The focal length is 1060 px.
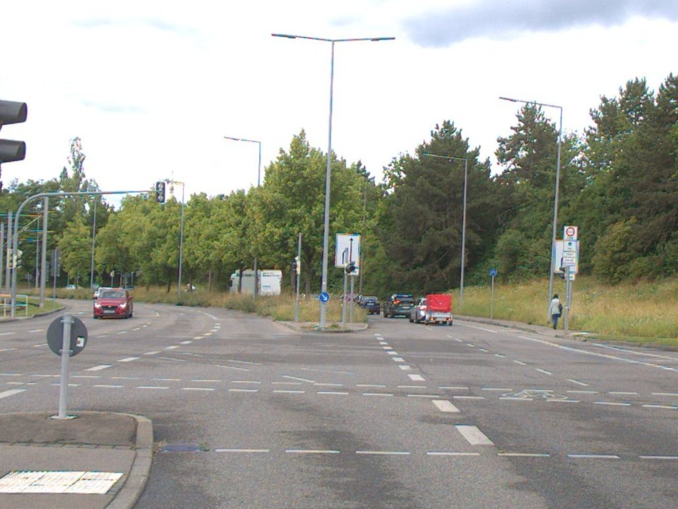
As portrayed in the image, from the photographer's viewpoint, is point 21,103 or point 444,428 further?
point 444,428

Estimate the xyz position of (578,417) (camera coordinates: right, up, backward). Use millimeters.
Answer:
(3041, -1960, -13206)

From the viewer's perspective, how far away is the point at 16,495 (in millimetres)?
7641

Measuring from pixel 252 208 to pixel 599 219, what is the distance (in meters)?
26.8

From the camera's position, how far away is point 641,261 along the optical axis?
228 ft

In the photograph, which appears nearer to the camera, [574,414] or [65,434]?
[65,434]

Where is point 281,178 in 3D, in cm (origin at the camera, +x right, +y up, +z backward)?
(-341, 431, -6347)

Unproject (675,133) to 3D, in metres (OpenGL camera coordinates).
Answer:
(21.62, 7.45, -67.47)

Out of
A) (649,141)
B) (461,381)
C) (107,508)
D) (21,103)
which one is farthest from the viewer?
(649,141)

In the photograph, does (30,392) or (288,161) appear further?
(288,161)

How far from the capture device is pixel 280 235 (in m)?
60.4

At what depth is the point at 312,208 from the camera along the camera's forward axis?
63.4 m

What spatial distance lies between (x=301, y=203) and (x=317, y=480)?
54.9 m

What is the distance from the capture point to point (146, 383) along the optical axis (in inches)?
678

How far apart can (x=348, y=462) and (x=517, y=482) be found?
1.69 meters

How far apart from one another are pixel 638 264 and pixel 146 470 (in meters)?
64.1

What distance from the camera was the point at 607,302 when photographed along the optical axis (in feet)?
188

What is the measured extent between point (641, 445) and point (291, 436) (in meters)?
3.69

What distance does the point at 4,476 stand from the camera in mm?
8332

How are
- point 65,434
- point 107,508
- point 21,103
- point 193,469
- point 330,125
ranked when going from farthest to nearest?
point 330,125
point 65,434
point 193,469
point 21,103
point 107,508

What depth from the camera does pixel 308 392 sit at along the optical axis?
1604cm

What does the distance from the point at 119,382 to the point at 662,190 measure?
204ft

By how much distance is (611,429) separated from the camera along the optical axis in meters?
11.9
